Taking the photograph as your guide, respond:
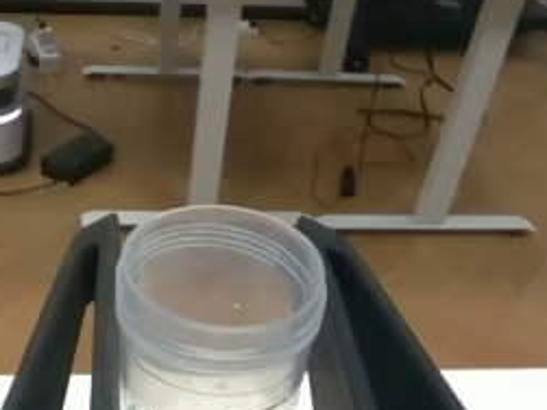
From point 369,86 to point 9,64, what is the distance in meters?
1.396

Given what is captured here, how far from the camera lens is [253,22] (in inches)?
126.28

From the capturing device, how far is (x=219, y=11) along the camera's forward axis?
4.966 ft

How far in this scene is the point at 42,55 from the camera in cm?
242.3

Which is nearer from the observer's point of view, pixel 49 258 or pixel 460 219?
pixel 49 258

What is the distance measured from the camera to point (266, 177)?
2058mm

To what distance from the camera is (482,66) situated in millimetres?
1698

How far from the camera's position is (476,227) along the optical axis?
1.946 metres

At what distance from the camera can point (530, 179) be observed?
2277 millimetres

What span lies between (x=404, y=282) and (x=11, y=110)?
43.10 inches

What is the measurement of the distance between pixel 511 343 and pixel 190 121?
1184 mm

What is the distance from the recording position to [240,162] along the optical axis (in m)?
2.112

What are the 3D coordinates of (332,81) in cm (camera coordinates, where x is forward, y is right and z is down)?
(272.6, 20.2, -44.8)

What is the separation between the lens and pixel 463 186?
85.74 inches

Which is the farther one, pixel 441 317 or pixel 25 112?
pixel 25 112

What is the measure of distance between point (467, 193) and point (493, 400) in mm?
1783

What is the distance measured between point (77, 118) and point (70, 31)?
849 millimetres

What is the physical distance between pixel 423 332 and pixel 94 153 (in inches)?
38.40

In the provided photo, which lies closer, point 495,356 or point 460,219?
point 495,356

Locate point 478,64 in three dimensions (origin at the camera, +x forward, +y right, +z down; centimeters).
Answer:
(169.3, 44.1, -30.5)

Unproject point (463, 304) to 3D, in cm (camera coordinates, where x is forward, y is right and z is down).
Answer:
(170.2, 42.7, 23.2)
